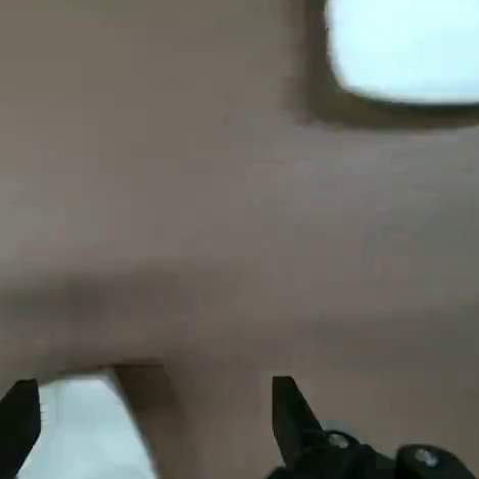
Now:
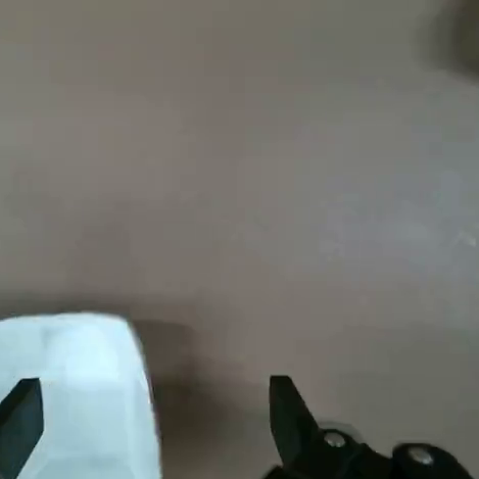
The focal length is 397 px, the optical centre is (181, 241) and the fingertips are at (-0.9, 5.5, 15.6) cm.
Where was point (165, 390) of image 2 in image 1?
[154, 403]
